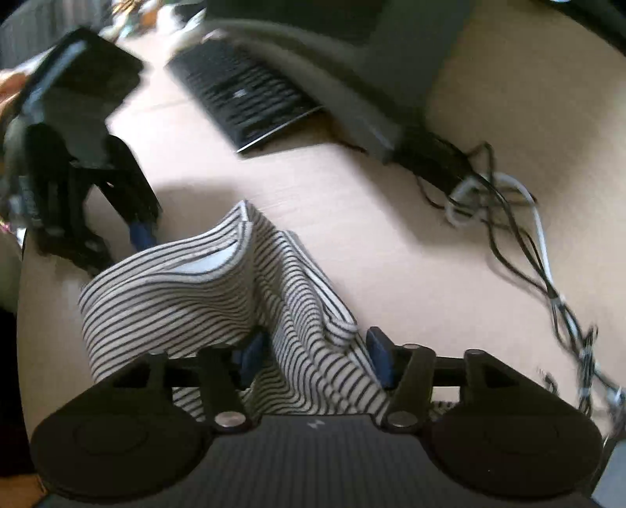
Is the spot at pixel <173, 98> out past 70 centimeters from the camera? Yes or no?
No
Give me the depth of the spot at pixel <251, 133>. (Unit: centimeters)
About 31.1 centimeters
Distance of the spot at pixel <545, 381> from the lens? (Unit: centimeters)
About 20.8 centimeters
